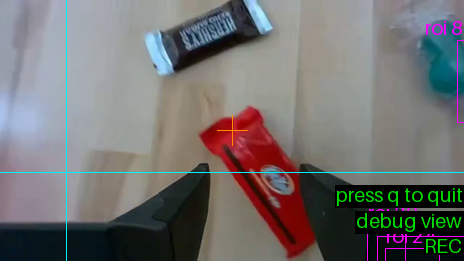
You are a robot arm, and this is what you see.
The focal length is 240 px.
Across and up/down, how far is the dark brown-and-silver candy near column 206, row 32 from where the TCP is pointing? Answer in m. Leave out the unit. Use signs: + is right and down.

[-0.027, -0.064]

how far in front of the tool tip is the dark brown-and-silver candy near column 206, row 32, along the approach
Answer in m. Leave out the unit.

0.062

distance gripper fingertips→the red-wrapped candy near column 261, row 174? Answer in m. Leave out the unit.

0.021

